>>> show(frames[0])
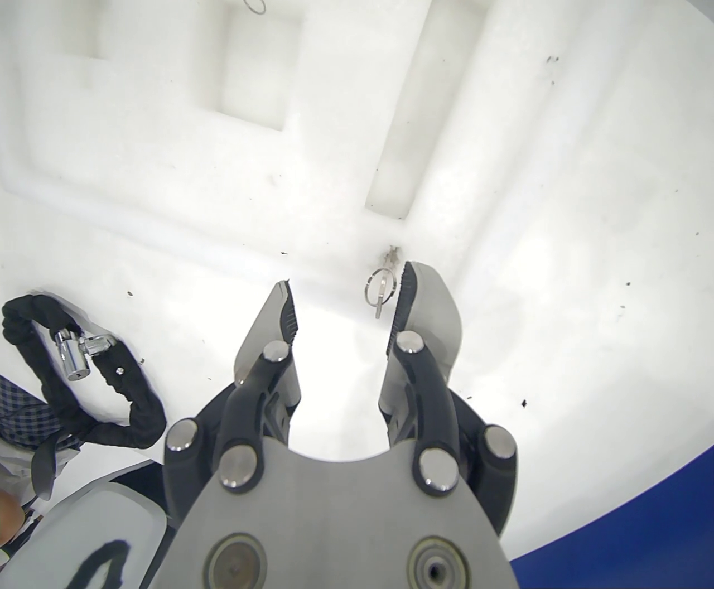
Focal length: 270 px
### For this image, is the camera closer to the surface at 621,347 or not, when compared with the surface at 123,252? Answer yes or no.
Yes

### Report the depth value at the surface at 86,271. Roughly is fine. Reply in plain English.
Estimated at 0.23m.

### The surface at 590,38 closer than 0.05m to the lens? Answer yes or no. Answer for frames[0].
No

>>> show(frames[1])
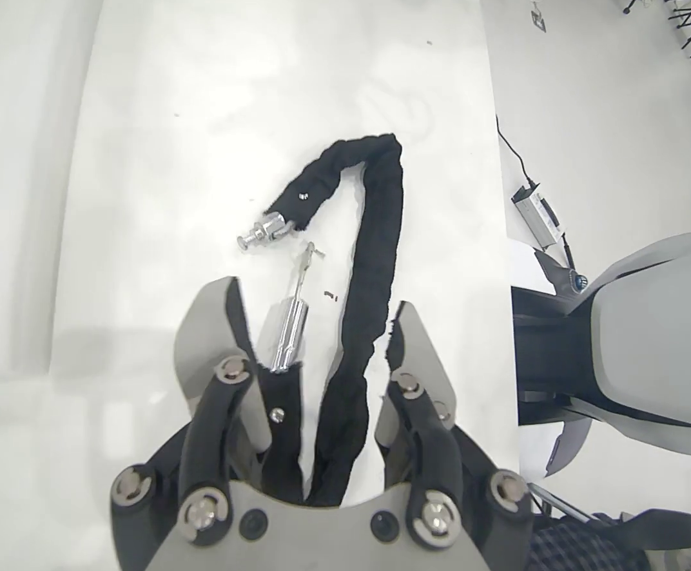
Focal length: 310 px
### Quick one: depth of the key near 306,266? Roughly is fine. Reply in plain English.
Somewhere near 0.23m.

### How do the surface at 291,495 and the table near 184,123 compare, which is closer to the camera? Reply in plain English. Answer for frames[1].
The surface at 291,495, it seems.

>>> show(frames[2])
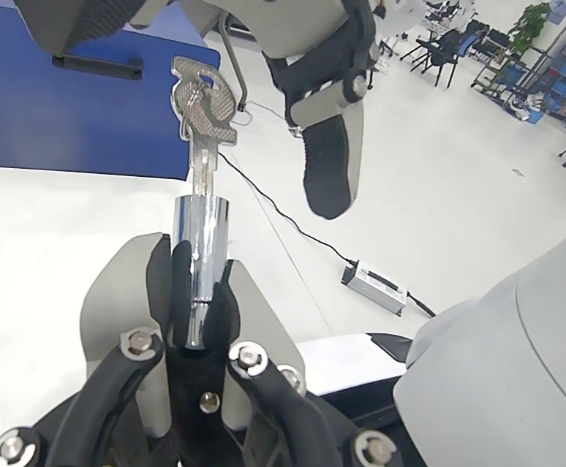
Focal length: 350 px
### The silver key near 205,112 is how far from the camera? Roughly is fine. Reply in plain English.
That's 0.13m.

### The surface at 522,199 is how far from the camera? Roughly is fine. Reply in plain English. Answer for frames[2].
3.64m from the camera.

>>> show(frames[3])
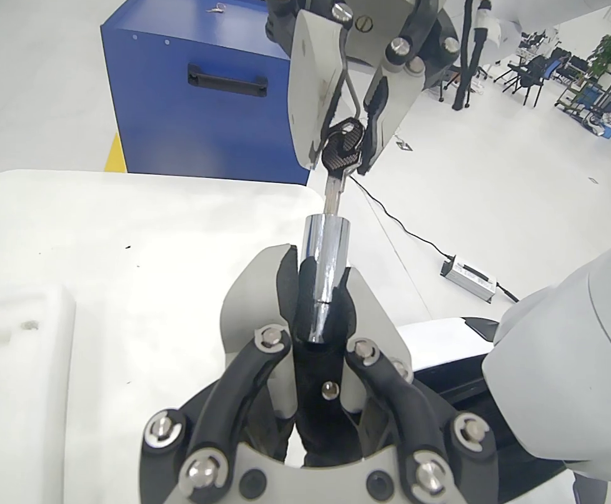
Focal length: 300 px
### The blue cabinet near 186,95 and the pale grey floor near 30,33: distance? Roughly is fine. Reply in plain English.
Approximately 3.01m.

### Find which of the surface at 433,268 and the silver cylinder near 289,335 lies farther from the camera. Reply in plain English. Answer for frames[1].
My answer is the surface at 433,268.

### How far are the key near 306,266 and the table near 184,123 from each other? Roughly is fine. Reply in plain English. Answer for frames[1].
Looks like 0.13m.

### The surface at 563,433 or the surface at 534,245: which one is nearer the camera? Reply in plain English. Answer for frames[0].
Going with the surface at 534,245.

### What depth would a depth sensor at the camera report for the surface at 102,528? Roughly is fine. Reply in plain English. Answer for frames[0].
Estimated at 0.35m.

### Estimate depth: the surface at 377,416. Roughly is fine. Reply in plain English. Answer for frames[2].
Looks like 0.77m.

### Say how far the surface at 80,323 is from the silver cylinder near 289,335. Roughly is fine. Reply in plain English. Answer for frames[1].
Estimated: 0.12m.

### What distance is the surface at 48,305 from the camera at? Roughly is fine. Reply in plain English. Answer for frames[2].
Maybe 0.36m.

